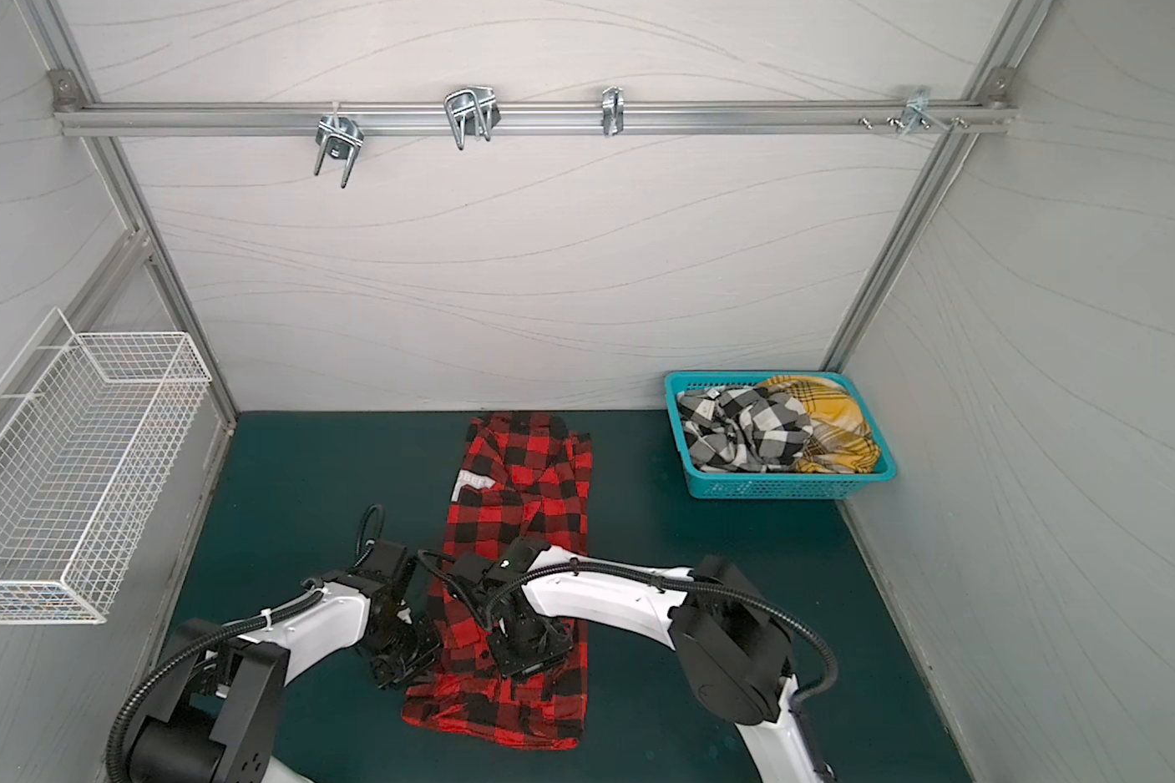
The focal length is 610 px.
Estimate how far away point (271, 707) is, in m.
0.47
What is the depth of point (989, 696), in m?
0.84
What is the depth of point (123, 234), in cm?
93.4
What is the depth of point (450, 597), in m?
0.77
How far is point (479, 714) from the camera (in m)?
0.86
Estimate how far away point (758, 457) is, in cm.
107.8
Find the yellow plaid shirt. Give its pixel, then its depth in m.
(840, 439), 1.052 m
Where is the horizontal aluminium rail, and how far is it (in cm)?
(334, 123), 79.8 cm
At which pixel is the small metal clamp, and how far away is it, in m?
(612, 119), 0.801 m
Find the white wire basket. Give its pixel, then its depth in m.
(40, 509), 0.698 m
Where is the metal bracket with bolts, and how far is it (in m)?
(919, 107), 0.787 m
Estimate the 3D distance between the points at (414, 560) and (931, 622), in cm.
81.1
